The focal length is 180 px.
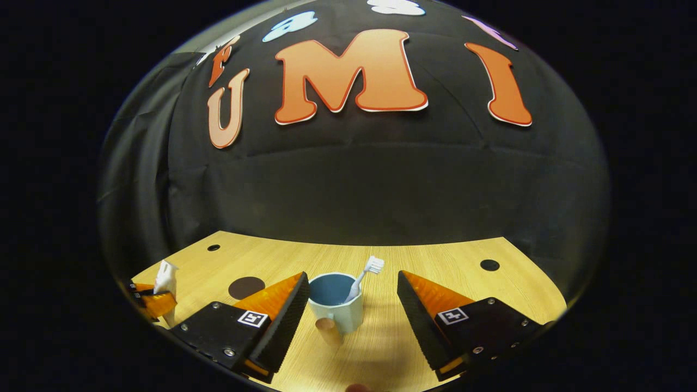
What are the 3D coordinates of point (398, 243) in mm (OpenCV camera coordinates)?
(140, 138, 474)

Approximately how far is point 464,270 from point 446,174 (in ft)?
0.881

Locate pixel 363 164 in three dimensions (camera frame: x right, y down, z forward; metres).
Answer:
(0.032, -0.096, 0.399)

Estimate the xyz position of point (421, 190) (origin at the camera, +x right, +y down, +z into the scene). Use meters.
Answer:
(0.173, -0.028, 0.393)

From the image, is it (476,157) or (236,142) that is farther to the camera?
(236,142)

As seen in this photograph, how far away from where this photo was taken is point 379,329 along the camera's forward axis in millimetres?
216

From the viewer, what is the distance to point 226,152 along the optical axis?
47.5 centimetres

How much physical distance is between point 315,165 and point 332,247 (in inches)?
10.81

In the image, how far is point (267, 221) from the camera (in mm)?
545

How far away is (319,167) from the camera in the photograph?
1.400ft

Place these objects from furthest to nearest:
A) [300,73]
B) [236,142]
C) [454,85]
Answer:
[236,142], [300,73], [454,85]

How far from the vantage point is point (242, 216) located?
1.844 feet

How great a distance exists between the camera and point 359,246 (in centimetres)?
49.9

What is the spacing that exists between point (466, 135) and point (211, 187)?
35.11 inches

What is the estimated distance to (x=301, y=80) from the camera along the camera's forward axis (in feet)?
1.088

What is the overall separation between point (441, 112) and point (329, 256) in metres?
0.499

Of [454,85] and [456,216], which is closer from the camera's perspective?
[454,85]

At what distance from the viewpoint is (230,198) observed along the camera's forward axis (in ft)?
1.786

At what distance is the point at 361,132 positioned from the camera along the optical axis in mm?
368

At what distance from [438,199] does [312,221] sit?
1.154ft

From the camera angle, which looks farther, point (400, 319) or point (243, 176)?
point (243, 176)

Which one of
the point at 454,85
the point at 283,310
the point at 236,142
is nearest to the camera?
the point at 283,310

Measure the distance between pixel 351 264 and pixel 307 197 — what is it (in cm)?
23.3
